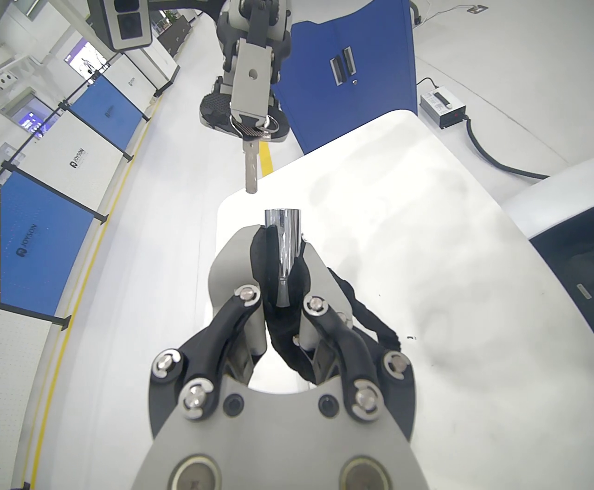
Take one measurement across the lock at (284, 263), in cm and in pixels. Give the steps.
Real size ~ 5.0 cm
Edge pixels: (282, 208), (286, 306)
Size in pixels = sqrt((286 - 282)**2 + (306 - 208)**2) = 98 px
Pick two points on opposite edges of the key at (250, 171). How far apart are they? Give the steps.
Real size ~ 3.3 cm
Edge pixels: (250, 141), (250, 193)
Size in pixels = 193 - 141 = 52 px
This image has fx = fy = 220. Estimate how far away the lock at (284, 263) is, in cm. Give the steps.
Distance = focal length * real size / size in pixels = 220 * 5.0 / 98 = 11.2 cm
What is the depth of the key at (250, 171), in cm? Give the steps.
Distance = focal length * real size / size in pixels = 220 * 3.3 / 52 = 14.0 cm
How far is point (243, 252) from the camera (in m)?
0.098
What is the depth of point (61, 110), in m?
2.815
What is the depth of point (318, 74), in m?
0.909
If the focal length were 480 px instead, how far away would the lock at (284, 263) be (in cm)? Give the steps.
Distance = focal length * real size / size in pixels = 480 * 5.0 / 98 = 24.5 cm
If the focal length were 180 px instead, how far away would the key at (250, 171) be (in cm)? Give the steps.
Distance = focal length * real size / size in pixels = 180 * 3.3 / 52 = 11.4 cm
